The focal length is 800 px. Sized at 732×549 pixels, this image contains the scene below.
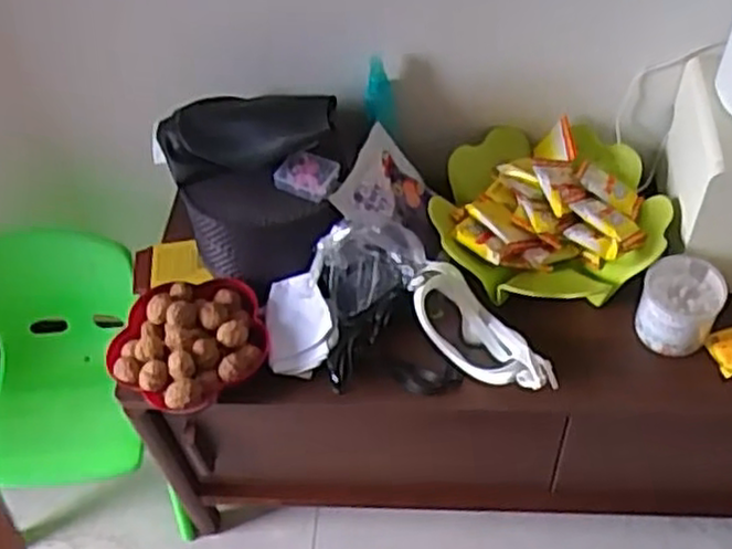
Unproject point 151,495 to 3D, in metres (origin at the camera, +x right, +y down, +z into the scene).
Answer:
(-0.355, 0.368, 1.356)

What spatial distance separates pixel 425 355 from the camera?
943 millimetres

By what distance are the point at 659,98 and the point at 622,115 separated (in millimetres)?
55

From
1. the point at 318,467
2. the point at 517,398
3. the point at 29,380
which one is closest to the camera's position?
the point at 517,398

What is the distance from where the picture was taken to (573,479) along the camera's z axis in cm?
105.4

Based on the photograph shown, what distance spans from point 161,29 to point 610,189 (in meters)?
0.58

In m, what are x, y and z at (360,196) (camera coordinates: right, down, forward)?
(-0.007, -0.098, 1.001)

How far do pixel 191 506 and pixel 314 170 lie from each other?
23.81 inches

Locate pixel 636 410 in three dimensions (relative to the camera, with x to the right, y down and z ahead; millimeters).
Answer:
(311, 156, 903)

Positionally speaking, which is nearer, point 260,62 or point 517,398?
point 517,398

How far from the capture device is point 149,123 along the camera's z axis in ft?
3.44

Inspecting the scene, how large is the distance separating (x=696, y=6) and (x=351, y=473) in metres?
0.74

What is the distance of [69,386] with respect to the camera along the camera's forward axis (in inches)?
51.49

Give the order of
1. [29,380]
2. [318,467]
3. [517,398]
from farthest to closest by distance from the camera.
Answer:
[29,380] > [318,467] > [517,398]

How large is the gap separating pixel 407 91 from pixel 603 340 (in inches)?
16.81

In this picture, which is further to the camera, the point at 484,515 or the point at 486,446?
the point at 484,515

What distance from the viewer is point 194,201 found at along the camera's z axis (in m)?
0.99

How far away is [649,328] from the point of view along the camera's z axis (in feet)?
3.03

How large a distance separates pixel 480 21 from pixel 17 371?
89.7cm

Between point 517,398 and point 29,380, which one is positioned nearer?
point 517,398

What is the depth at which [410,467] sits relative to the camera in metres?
1.07

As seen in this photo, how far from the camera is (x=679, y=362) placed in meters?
0.93

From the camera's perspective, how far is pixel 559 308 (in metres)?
0.99
